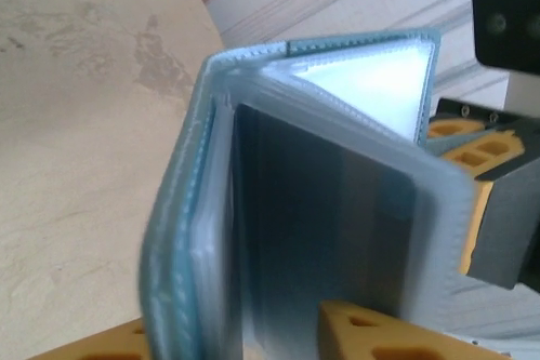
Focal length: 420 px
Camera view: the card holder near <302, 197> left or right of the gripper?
Right
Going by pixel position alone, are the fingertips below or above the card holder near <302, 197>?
Below
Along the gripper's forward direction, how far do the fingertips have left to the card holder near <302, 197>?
0.4 in
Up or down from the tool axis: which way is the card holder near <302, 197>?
Up
